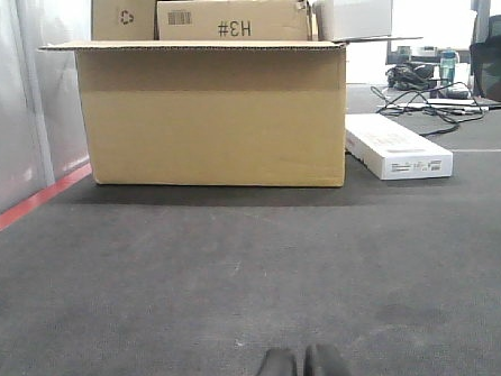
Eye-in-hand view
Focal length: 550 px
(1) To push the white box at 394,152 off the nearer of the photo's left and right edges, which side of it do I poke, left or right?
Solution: left
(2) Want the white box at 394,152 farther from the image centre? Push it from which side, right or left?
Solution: left
